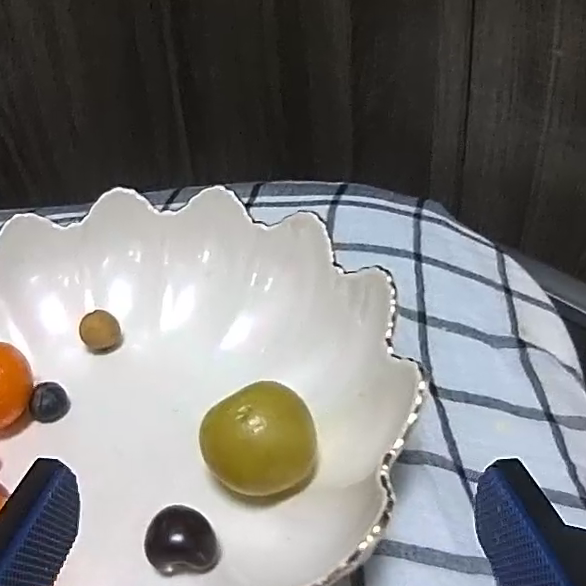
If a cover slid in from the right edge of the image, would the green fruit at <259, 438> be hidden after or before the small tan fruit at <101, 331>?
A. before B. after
A.
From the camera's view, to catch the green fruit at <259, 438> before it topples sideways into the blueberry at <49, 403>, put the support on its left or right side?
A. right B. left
B.
